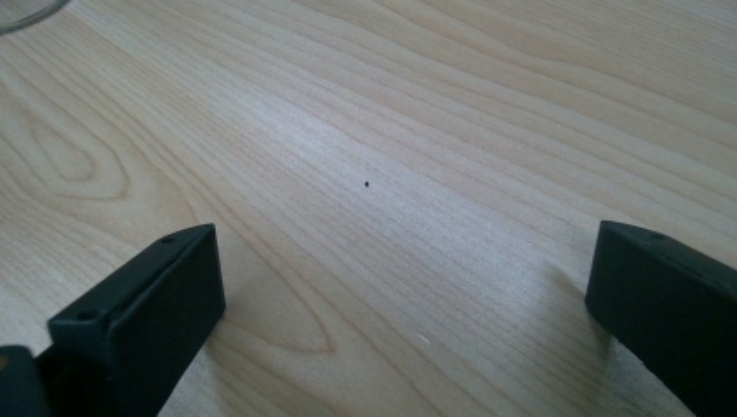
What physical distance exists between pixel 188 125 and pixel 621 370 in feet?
0.456

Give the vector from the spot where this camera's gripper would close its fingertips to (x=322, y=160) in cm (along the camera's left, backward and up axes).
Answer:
(2.3, -0.3, 2.3)

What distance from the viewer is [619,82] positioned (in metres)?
0.129

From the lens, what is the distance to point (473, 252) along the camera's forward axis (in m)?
0.102

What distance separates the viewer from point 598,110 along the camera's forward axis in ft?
0.407

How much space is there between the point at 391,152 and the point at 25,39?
5.70 inches

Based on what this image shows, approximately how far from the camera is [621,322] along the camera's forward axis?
0.247 ft

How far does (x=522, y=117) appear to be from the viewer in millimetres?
123

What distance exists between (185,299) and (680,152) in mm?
144

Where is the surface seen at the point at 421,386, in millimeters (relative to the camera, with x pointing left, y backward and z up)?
(-13, -88, -41)

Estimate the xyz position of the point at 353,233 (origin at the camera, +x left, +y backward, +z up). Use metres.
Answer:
(0.004, -0.105, -0.007)

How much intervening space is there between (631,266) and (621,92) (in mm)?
83

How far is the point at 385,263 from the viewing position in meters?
0.101

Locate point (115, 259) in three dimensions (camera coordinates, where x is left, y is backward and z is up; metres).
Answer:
(0.068, -0.102, -0.014)

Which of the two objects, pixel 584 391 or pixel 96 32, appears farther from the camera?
pixel 96 32

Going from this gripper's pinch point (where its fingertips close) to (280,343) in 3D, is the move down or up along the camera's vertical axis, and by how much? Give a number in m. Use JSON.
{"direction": "down", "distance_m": 0.024}

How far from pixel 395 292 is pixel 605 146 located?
3.21 inches

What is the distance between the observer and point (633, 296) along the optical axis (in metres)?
0.072

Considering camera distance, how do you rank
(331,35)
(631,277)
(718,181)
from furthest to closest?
(331,35) → (718,181) → (631,277)

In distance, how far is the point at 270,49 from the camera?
13.7 cm

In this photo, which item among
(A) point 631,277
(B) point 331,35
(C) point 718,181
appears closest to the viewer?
(A) point 631,277

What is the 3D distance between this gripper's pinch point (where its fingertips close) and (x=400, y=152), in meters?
0.026

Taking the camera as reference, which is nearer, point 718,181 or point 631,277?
point 631,277

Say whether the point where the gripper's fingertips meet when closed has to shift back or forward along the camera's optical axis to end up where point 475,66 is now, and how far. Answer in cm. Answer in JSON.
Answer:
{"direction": "forward", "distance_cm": 2.1}

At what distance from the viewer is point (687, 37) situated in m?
0.139

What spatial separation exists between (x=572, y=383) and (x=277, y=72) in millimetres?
128
